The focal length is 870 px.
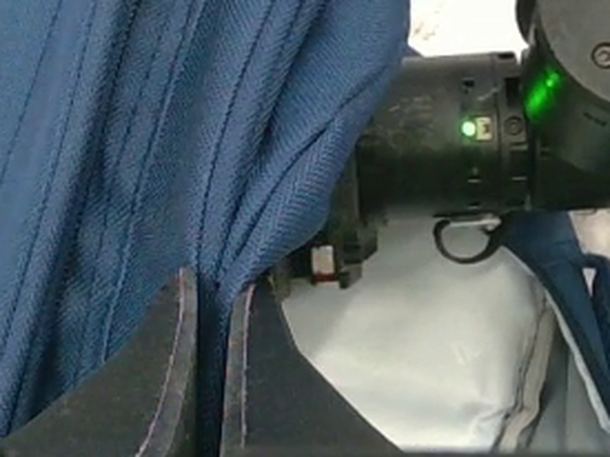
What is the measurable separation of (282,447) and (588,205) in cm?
22.7

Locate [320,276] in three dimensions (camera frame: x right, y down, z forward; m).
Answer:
(0.005, 0.015, 0.284)

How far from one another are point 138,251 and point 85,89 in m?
0.03

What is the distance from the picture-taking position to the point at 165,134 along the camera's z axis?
0.15m

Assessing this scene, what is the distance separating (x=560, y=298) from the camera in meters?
0.33

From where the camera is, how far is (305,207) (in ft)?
0.47

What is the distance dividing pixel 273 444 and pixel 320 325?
1.024 ft

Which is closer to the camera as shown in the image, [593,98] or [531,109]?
[593,98]

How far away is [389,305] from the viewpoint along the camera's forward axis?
0.39m

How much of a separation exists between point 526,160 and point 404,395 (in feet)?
0.49

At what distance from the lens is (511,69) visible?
0.901 feet

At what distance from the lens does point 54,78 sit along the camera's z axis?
0.14 metres

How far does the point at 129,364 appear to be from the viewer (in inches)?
4.05

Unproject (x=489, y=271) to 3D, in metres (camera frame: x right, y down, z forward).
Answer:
(0.079, 0.018, 0.383)

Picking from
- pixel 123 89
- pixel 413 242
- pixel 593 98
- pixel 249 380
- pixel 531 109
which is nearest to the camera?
pixel 249 380

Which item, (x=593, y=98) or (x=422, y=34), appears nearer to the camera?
(x=593, y=98)

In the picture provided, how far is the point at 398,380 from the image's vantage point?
388 mm

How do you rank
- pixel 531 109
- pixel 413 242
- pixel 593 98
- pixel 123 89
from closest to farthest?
pixel 123 89 < pixel 593 98 < pixel 531 109 < pixel 413 242

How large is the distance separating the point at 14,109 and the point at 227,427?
3.25 inches

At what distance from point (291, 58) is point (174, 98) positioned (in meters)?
0.02

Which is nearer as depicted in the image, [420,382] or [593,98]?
[593,98]

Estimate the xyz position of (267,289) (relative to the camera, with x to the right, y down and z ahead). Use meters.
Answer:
(-0.006, 0.010, 0.140)

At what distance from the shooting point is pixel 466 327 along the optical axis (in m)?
0.38
